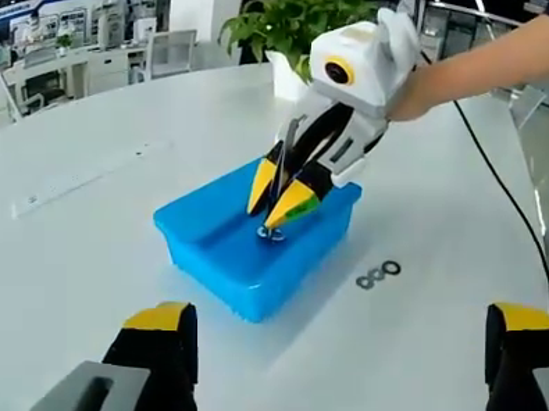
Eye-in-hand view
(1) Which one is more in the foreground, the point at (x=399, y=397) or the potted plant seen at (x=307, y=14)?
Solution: The point at (x=399, y=397)
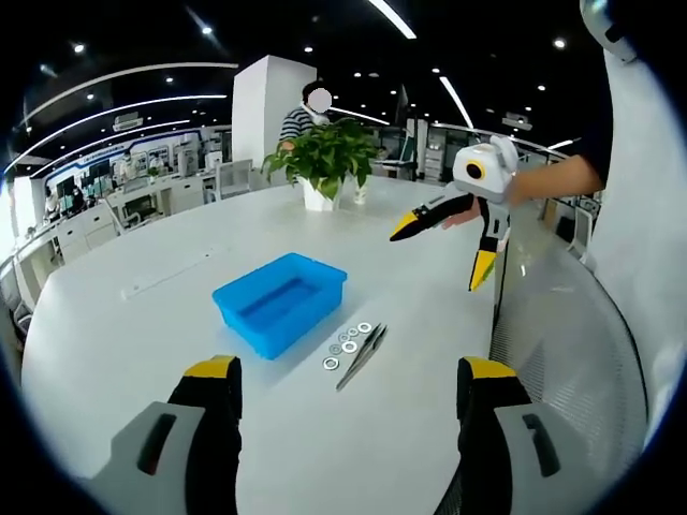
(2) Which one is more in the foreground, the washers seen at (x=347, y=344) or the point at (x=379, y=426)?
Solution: The point at (x=379, y=426)
